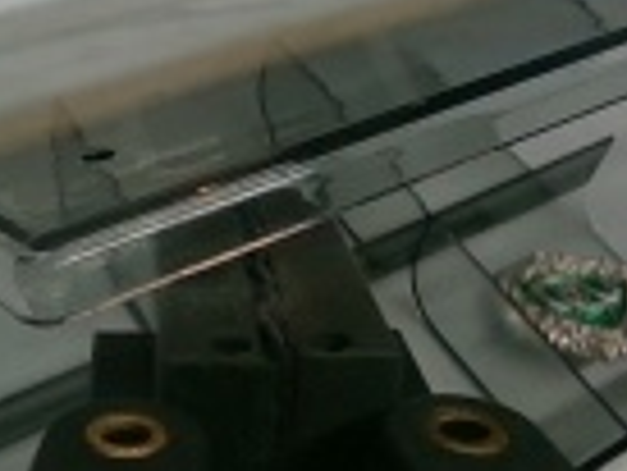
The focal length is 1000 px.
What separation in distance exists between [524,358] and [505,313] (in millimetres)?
12

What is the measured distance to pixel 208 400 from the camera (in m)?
0.075

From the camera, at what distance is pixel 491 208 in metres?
0.255

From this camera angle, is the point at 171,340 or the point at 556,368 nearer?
the point at 171,340

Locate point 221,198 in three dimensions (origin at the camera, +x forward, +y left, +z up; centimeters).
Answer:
(8.4, 0.8, 0.3)

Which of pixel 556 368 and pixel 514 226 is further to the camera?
pixel 514 226

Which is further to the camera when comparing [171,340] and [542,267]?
[542,267]

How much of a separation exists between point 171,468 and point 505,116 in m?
0.060

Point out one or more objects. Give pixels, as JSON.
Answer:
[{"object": "clear box", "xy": [272, 107]}]

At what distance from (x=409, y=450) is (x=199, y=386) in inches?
0.63

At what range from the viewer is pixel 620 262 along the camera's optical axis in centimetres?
26.0

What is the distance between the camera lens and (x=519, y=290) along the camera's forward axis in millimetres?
243

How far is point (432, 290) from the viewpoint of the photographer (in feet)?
0.771

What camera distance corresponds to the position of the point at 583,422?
0.742 feet

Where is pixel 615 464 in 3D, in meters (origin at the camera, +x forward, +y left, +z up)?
(0.223, -0.062, -0.048)

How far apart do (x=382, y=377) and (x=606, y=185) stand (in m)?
0.215

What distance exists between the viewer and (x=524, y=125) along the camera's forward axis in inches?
4.46

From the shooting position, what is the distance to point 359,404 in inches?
3.02
